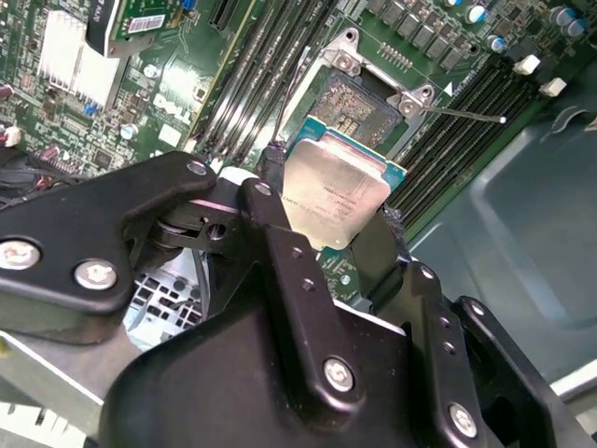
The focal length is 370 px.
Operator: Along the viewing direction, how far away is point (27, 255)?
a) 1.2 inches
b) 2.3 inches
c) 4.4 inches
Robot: b) 2.3 inches
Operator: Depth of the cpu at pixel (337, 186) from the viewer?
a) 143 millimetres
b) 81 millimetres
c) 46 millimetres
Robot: a) 143 millimetres
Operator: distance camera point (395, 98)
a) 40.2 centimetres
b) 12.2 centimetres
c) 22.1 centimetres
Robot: c) 22.1 centimetres
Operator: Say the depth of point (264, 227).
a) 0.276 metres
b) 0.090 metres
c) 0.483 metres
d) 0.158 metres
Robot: b) 0.090 metres
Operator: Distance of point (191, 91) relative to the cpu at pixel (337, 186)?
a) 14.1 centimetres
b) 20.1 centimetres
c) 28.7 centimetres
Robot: a) 14.1 centimetres
